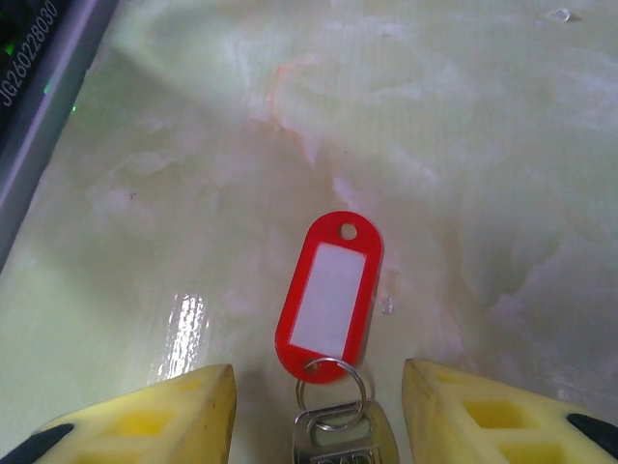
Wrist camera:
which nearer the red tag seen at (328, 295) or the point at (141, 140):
red tag seen at (328, 295)
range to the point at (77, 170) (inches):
4.9
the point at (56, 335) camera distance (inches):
4.1
